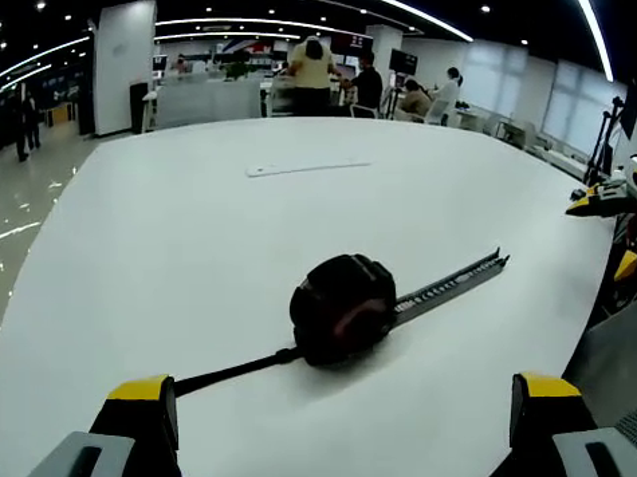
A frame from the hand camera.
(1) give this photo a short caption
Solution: tape measure on a white office table
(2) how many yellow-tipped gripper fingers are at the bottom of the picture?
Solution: there are two of them.
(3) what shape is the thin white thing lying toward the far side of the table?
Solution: long, flat and straight
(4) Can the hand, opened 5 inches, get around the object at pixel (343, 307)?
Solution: yes
